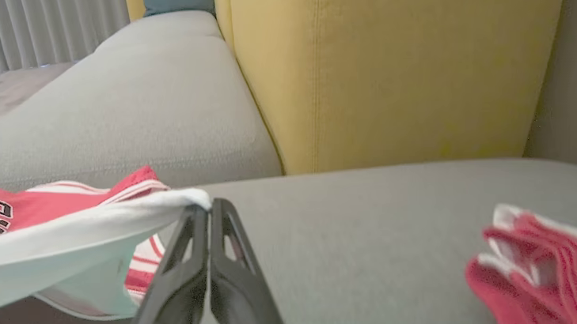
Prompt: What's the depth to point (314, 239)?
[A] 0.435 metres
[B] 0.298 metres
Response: [B]

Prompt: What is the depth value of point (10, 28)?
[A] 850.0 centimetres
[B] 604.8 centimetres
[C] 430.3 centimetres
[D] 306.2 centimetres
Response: [D]

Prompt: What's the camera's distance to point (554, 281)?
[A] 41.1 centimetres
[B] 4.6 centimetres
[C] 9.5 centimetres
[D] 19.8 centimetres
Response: [D]

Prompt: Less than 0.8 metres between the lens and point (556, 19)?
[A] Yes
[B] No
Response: [A]

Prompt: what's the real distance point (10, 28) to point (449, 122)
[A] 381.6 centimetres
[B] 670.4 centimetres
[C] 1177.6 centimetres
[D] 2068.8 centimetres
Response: [A]

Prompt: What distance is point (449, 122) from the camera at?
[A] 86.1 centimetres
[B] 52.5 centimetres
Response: [B]

